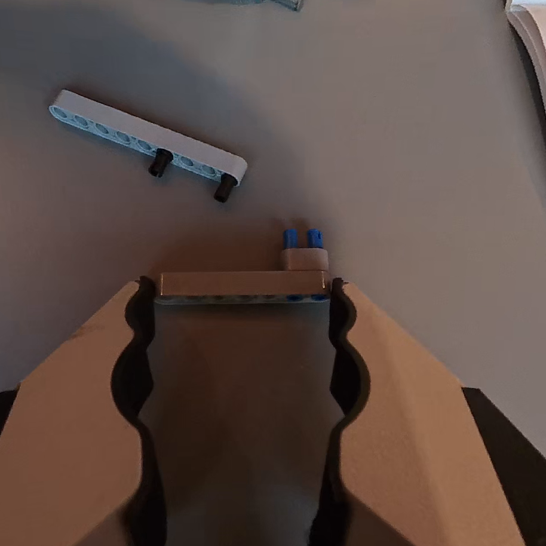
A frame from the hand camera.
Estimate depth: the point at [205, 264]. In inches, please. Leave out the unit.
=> 6.2
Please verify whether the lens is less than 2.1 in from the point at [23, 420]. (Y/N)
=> N
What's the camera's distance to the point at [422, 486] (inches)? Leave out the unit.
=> 2.8
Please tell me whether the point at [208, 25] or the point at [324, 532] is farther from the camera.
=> point at [208, 25]
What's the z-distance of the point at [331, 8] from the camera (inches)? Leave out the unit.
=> 8.3
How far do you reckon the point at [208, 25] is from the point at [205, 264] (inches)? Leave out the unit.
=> 4.0
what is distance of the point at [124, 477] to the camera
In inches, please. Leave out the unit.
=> 2.8
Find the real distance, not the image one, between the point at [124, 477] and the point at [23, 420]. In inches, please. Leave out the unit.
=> 0.9
